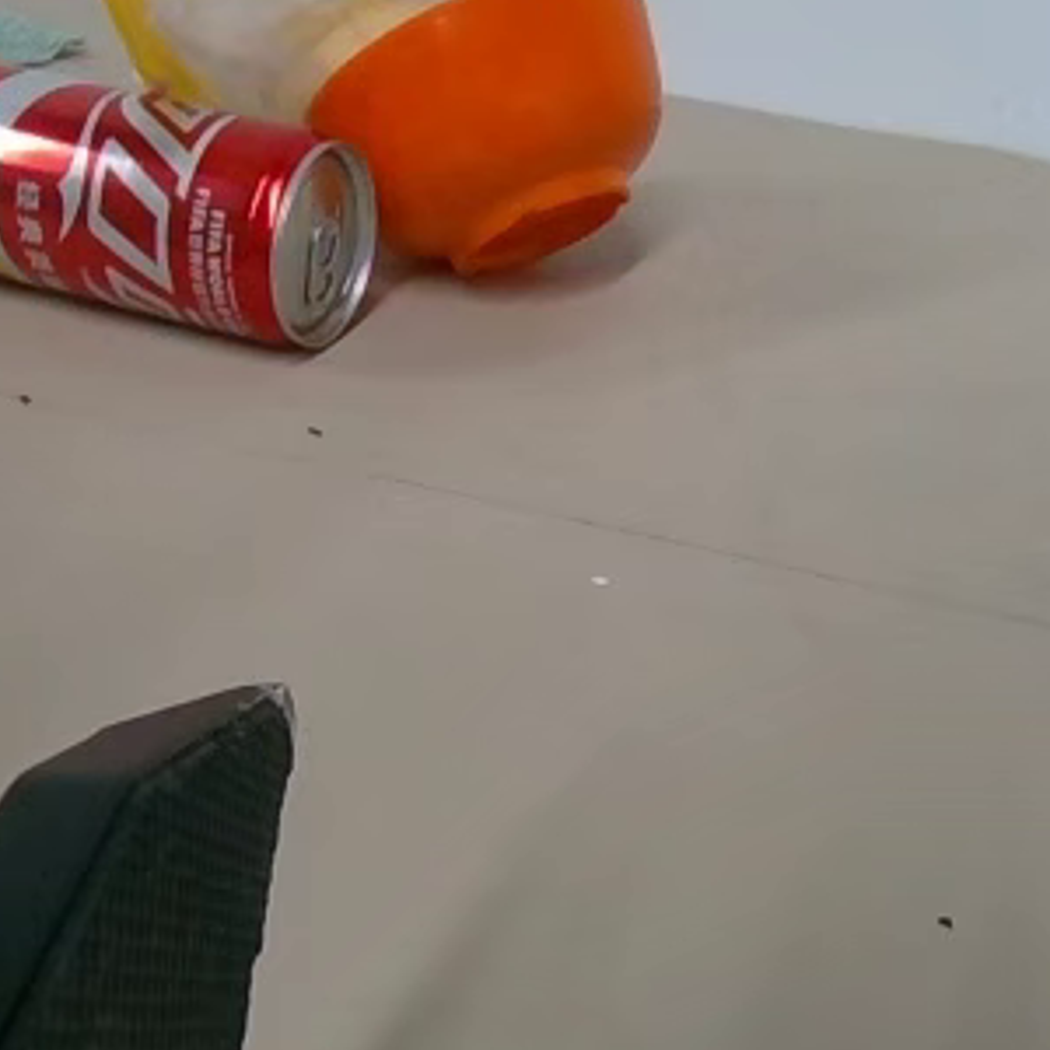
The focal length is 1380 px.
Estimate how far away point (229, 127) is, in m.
0.343
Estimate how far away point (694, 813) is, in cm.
21.6
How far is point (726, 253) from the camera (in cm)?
42.0
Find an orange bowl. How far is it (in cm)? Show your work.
Location: (491, 113)
Edges: (447, 3), (569, 247)
Apparent size = sqrt((569 - 447)**2 + (247 - 3)**2) = 273 px
Physical size ~ 7.7 cm
Depth = focal length * physical size / apparent size = 1380 * 7.7 / 273 = 38.9 cm
